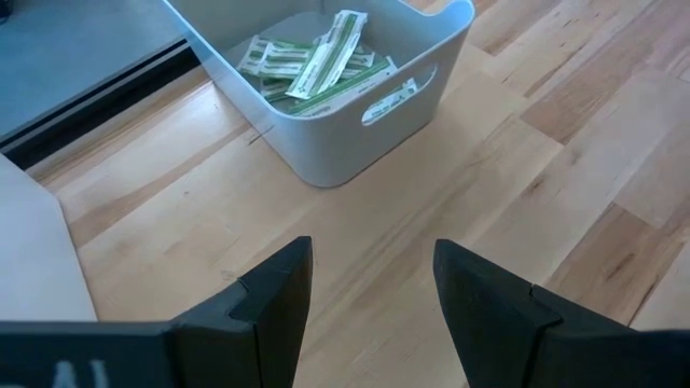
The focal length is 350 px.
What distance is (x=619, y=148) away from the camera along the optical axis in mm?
246

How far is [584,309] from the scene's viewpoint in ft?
0.211

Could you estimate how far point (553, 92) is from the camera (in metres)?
0.275

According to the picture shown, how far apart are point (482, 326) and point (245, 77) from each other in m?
0.275

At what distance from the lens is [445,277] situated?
0.094m

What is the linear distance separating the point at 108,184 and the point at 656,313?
0.364 m

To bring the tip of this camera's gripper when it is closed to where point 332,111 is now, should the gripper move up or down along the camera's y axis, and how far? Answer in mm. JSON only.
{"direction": "up", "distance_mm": 61}

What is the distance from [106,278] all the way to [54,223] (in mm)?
52

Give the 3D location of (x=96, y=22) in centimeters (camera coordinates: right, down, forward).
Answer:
(-142.7, -99.8, 196.2)

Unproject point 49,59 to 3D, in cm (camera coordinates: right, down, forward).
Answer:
(-156.2, -72.1, 180.8)

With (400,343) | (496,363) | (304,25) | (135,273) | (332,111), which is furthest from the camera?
(304,25)

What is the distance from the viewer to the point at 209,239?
232mm

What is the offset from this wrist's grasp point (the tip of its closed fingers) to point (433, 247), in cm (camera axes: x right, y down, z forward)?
(4.4, 1.2, 11.0)

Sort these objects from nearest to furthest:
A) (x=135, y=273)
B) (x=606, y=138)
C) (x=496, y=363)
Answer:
(x=496, y=363) < (x=135, y=273) < (x=606, y=138)

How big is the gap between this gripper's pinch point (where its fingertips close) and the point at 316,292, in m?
0.112

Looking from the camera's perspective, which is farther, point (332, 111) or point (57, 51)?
point (57, 51)

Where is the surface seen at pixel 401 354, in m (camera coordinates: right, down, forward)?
(0.030, 0.086, 0.191)

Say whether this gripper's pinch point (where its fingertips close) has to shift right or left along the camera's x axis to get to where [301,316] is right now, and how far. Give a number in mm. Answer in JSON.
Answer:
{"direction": "left", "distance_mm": 22}

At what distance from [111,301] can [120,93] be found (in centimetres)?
17.5

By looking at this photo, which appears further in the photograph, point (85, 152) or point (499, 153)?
point (85, 152)

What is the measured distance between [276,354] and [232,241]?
0.572 feet

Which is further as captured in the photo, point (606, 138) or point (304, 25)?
point (304, 25)

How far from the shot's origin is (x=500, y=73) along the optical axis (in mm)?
289

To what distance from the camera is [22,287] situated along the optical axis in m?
0.163

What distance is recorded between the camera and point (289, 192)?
246 mm

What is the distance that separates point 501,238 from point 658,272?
88 mm

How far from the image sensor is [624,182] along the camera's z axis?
0.232 metres
